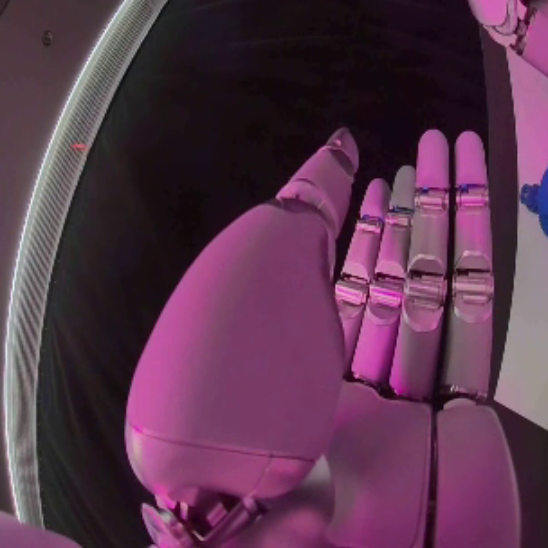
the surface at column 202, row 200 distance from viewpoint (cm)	69.4
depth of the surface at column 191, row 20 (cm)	94.5
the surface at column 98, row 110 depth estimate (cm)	104.2
